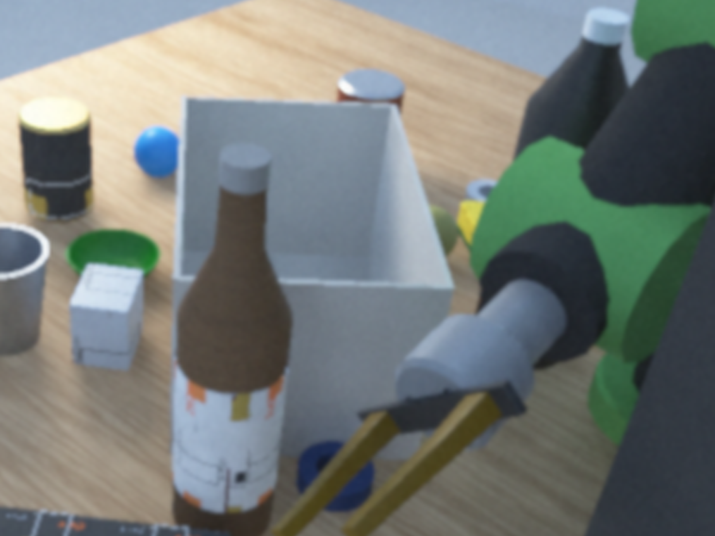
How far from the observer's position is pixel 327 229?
1.072 metres

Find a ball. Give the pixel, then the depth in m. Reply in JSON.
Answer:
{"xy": [156, 151], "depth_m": 1.151}

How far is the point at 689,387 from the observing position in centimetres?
54.3

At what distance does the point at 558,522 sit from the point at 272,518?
0.221 m

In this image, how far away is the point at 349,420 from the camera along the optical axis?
82.3 cm

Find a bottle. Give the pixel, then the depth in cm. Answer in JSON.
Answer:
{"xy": [232, 365], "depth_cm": 65.2}

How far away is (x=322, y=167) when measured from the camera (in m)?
1.032

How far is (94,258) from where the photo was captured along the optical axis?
102.8 centimetres

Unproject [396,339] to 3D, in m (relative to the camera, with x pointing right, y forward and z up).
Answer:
(0.028, 0.782, -0.053)

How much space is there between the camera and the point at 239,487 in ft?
2.342

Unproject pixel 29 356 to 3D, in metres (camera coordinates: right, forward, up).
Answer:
(-0.290, 0.900, -0.077)

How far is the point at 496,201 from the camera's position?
69.3 cm

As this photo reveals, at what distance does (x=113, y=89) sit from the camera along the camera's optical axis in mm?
1367

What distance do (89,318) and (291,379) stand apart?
0.198m
